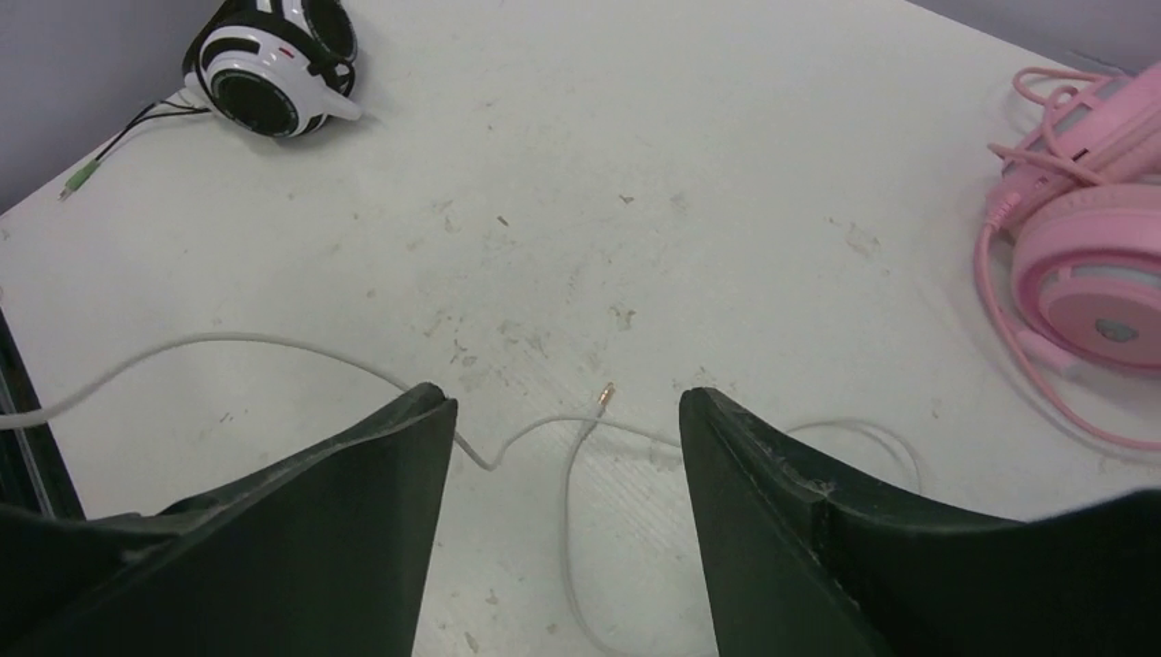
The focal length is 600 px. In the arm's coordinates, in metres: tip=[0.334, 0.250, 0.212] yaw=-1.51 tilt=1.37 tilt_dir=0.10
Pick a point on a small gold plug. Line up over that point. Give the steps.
Small gold plug: at (607, 394)
Where the gripper would land: (639, 535)
Error right in the picture ≈ -0.015 m
Error up in the picture ≈ 0.083 m
Picture right, in the arm's axes = (cos(yaw), sin(yaw)) = (cos(-1.51), sin(-1.51)) = (0.061, -0.998)
Picture up, in the arm's axes = (-sin(yaw), cos(yaw)) = (0.998, 0.061)
Move = error right · picture right + error up · picture up = -0.015 · (0.061, -0.998) + 0.083 · (0.998, 0.061) = (0.082, 0.020) m
Target = tip + move = (0.334, 0.250) + (0.082, 0.020) = (0.416, 0.270) m
Distance to move = √(0.082² + 0.020²) = 0.084 m
Lined up already (within 0.02 m)? 0.084 ≥ 0.02, so no
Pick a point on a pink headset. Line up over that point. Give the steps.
Pink headset: at (1095, 274)
Where the gripper would land: (639, 535)
Error right in the picture ≈ 0.223 m
Error up in the picture ≈ 0.096 m
Picture right, in the arm's axes = (cos(yaw), sin(yaw)) = (cos(-1.51), sin(-1.51)) = (0.061, -0.998)
Picture up, in the arm's axes = (-sin(yaw), cos(yaw)) = (0.998, 0.061)
Move = error right · picture right + error up · picture up = 0.223 · (0.061, -0.998) + 0.096 · (0.998, 0.061) = (0.109, -0.217) m
Target = tip + move = (0.334, 0.250) + (0.109, -0.217) = (0.443, 0.033) m
Distance to move = √(0.109² + (-0.217)²) = 0.243 m
Lined up already (within 0.02 m)? 0.243 ≥ 0.02, so no
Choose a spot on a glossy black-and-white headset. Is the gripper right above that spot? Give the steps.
Glossy black-and-white headset: at (267, 69)
Where the gripper would land: (639, 535)
Error right in the picture ≈ -0.256 m
Error up in the picture ≈ 0.330 m
Picture right, in the arm's axes = (cos(yaw), sin(yaw)) = (cos(-1.51), sin(-1.51)) = (0.061, -0.998)
Picture up, in the arm's axes = (-sin(yaw), cos(yaw)) = (0.998, 0.061)
Move = error right · picture right + error up · picture up = -0.256 · (0.061, -0.998) + 0.330 · (0.998, 0.061) = (0.314, 0.276) m
Target = tip + move = (0.334, 0.250) + (0.314, 0.276) = (0.648, 0.526) m
Distance to move = √(0.314² + 0.276²) = 0.418 m
Lined up (within 0.02 m)? 0.418 ≥ 0.02, so no
